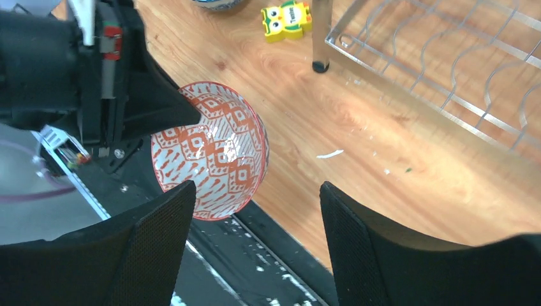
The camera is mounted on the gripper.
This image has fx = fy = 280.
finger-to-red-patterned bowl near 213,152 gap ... 0.134 meters.
